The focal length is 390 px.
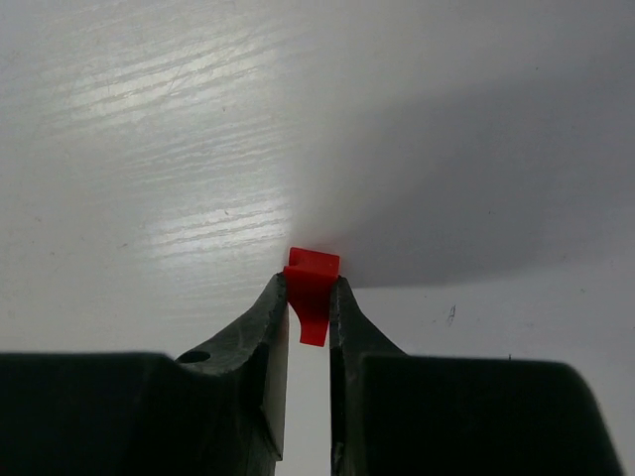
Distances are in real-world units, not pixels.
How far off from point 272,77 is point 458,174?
0.07m

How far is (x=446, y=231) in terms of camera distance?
0.449 feet

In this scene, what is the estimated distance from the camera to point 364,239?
140 millimetres

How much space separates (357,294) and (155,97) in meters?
0.10

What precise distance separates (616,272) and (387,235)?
0.08 m

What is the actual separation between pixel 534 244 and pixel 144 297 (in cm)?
15.2

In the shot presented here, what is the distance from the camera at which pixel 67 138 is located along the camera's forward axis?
131mm

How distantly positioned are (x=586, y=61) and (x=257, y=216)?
111mm

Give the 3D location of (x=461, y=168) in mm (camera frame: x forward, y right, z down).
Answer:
(126, 44, -22)

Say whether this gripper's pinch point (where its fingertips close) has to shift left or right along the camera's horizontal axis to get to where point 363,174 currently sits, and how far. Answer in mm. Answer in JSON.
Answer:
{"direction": "right", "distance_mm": 18}

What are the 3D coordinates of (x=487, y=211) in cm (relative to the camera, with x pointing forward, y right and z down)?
(13.2, 5.5, -0.8)

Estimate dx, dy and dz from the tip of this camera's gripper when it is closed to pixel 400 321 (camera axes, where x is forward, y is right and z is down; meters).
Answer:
(0.008, 0.035, 0.016)

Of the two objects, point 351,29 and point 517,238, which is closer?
point 351,29

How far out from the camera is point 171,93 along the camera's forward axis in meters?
0.12

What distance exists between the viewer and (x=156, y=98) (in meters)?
0.12

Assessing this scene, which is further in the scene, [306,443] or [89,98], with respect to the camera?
[306,443]

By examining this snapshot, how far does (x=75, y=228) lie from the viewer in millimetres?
148

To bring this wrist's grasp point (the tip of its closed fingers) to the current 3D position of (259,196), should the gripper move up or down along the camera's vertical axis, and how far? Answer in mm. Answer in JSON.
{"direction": "up", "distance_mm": 32}

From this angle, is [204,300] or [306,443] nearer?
[204,300]

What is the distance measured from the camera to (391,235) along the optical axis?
13.9 cm

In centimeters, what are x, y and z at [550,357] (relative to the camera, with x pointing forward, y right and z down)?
(16.0, 9.3, 5.0)

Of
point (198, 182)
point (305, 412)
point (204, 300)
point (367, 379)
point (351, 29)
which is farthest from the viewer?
point (305, 412)

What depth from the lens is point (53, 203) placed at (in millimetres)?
143

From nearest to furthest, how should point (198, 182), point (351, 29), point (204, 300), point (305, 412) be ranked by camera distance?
point (351, 29) < point (198, 182) < point (204, 300) < point (305, 412)

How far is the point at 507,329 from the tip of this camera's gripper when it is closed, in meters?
0.08

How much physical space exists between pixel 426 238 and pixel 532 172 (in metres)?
0.04

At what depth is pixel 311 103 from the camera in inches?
4.72
